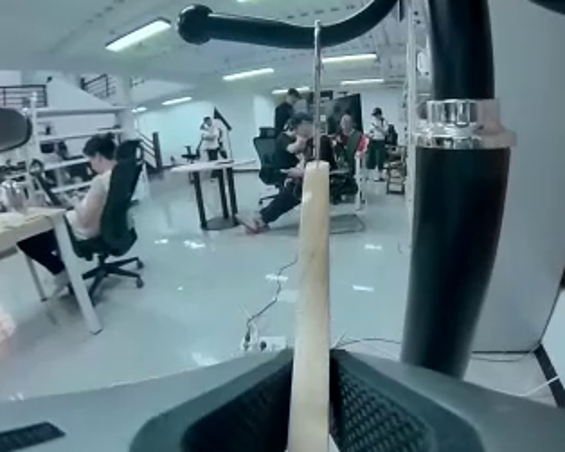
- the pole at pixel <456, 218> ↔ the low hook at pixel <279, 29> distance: 0.12 m.
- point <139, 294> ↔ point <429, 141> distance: 2.16 m.
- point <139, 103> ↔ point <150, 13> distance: 1.99 m.
